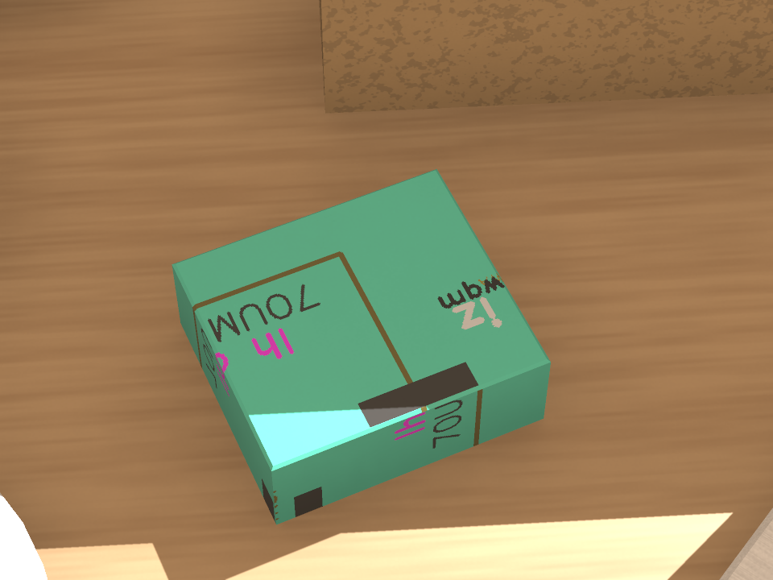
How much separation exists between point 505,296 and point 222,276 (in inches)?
2.92

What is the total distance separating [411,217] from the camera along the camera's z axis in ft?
1.78

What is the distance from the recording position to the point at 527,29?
0.58m

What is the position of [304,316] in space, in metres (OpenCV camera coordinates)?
(-0.021, 0.007, 0.524)

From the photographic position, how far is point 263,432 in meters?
0.51

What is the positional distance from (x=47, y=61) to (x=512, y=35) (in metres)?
0.14

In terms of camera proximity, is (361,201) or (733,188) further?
(733,188)

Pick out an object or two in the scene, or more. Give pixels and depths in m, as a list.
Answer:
- box [360,344]: 0.520 m

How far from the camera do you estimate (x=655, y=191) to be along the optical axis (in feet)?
1.92

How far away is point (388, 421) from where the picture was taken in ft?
1.66

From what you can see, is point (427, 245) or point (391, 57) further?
point (391, 57)

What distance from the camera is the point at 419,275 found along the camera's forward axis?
532 mm

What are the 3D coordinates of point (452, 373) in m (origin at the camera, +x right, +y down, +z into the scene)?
(0.017, 0.021, 0.515)

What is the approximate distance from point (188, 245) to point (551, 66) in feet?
0.39

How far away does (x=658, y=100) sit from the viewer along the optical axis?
604 mm

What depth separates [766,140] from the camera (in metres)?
0.60

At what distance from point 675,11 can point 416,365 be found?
13.5cm

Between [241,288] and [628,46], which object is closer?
[241,288]
